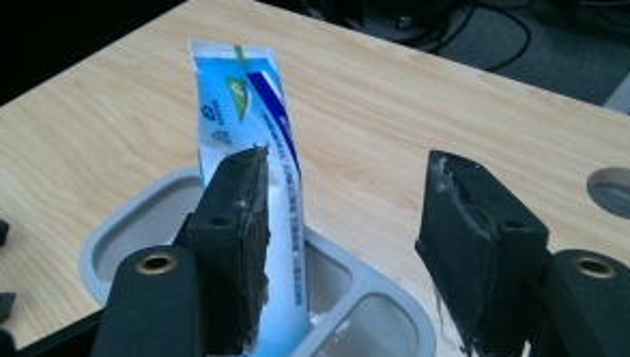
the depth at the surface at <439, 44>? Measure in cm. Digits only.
161.9
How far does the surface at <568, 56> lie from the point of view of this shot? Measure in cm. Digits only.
149.4
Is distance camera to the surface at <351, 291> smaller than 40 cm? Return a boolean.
True
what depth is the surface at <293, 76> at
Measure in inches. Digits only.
18.2
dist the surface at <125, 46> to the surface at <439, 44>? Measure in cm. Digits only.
129.7
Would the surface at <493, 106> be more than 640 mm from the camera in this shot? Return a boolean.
False
